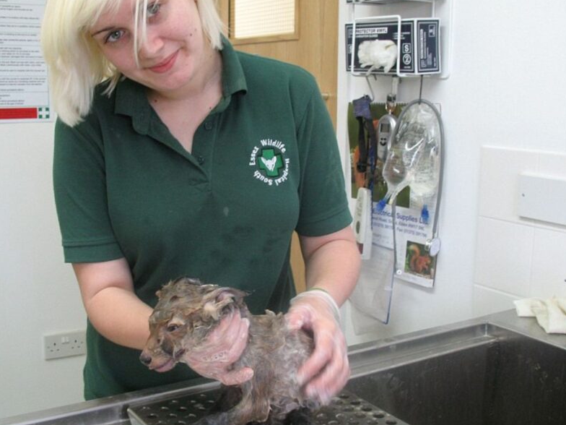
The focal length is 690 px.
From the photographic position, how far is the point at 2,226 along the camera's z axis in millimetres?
2297

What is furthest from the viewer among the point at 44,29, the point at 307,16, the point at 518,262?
the point at 307,16

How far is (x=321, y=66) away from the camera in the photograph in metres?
2.17

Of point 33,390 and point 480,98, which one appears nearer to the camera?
point 480,98

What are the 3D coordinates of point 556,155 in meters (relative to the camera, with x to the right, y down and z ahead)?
(0.58, -0.12, 1.48)

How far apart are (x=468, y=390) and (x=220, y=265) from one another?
57cm

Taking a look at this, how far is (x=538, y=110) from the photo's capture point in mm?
1515

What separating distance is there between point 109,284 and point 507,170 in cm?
95

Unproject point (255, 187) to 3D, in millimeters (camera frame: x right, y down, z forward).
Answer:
(-45, -41, 1135)

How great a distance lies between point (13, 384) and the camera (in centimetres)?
239

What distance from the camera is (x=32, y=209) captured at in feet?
7.66

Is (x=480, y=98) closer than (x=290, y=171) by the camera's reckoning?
No

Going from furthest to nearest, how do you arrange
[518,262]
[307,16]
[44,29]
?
1. [307,16]
2. [518,262]
3. [44,29]

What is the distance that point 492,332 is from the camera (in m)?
1.40

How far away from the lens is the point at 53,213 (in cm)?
237

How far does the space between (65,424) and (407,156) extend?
1125 mm

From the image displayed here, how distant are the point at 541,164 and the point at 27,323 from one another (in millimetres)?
1765

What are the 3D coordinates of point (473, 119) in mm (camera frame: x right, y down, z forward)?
(456, -222, 1659)

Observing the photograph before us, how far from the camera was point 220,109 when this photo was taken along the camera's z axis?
114 centimetres

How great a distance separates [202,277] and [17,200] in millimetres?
1390

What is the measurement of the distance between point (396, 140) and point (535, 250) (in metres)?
0.46

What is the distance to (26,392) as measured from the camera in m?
2.41

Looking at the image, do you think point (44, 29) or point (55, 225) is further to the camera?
point (55, 225)
